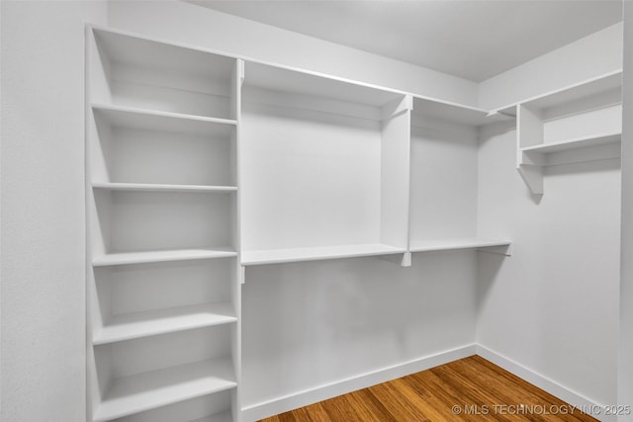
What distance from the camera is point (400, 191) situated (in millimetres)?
1905

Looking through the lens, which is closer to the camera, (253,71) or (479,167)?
(253,71)

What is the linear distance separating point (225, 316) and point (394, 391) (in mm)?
1421

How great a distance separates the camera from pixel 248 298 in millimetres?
1731

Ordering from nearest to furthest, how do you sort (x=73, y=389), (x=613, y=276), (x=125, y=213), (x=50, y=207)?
(x=50, y=207)
(x=73, y=389)
(x=125, y=213)
(x=613, y=276)

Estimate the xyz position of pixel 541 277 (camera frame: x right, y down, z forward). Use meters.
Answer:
(1.66, 0.49, 2.08)

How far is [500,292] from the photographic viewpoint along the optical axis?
7.74 feet

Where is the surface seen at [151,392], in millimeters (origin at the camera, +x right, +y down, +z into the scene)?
(-785, 867, 1342)

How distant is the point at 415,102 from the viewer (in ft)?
6.28

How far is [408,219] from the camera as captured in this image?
185 centimetres

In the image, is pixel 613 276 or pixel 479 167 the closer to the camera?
pixel 613 276

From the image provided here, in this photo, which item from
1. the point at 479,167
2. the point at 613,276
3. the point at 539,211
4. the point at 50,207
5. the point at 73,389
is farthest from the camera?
the point at 479,167

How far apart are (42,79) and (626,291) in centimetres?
142

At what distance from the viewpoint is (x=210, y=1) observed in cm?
157

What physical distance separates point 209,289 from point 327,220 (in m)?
0.86

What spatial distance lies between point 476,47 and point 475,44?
5 centimetres

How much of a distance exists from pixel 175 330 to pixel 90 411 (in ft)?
1.38

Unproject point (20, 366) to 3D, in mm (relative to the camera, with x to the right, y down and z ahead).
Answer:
(-774, 406, 736)

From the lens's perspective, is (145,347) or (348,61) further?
(348,61)

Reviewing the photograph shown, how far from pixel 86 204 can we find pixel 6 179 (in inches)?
19.9

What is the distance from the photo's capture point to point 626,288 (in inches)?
13.5

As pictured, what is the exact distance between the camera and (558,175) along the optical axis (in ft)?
6.52

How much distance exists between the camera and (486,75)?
7.88 feet
